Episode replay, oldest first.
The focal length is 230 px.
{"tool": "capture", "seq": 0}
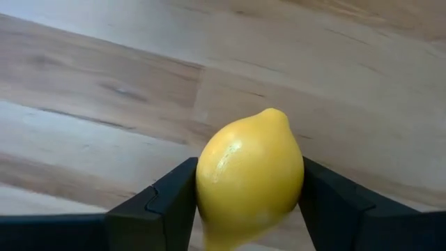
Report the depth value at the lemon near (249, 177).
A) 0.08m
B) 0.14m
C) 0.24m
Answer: A
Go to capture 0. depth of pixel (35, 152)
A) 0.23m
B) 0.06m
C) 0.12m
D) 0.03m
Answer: C
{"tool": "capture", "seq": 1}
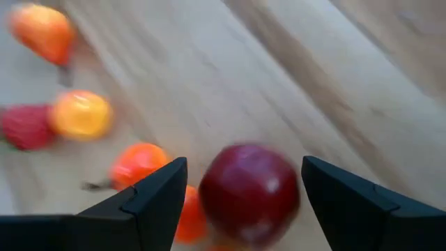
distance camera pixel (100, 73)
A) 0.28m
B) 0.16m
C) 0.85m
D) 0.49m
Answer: B
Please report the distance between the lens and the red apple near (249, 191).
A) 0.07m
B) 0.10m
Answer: B
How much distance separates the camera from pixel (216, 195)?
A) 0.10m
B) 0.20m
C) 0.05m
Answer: A
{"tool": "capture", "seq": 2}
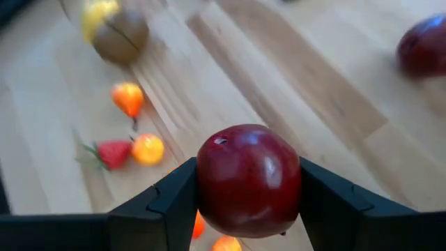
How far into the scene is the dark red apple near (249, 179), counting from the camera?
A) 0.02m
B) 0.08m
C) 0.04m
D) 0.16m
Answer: B
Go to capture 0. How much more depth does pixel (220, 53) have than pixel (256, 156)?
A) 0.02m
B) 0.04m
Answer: B
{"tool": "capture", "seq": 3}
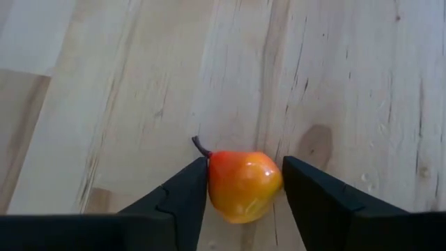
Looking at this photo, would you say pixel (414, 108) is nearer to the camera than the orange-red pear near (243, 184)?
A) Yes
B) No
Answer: B
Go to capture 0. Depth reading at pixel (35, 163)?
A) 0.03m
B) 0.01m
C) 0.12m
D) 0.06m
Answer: C
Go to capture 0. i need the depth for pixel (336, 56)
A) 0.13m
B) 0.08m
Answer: A
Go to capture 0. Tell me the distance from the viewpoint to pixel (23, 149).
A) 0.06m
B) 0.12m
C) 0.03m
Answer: B
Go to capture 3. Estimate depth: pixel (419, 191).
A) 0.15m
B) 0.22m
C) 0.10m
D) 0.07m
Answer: C
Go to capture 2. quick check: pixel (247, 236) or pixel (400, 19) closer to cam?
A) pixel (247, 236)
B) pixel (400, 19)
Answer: A
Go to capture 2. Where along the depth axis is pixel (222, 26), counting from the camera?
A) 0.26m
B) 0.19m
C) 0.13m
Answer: A
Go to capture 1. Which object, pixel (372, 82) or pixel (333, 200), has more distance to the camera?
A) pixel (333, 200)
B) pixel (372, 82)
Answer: B
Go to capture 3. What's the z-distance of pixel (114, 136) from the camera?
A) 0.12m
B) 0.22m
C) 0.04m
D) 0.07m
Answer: A
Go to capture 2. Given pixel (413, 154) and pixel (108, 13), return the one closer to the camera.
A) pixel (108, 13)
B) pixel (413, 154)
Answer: B
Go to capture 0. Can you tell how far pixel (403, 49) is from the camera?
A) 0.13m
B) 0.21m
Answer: A
